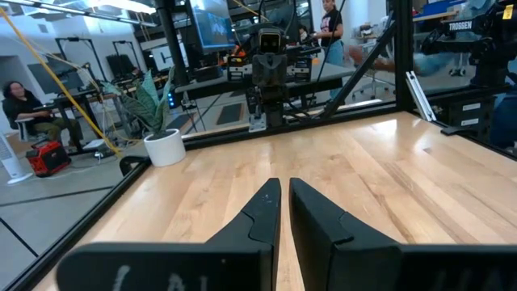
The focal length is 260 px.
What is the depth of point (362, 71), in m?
0.708
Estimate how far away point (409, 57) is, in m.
0.685
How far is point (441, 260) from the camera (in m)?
0.035
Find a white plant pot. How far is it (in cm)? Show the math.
Position in the image: (166, 147)
Opposite edges: (147, 152), (183, 143)
Size in the image = √((183 − 147)² + (152 − 143)²) = 37 px
Real size ≈ 9.6 cm
Distance = focal length × real size / size in the image = 260 × 9.6 / 37 = 67.5 cm
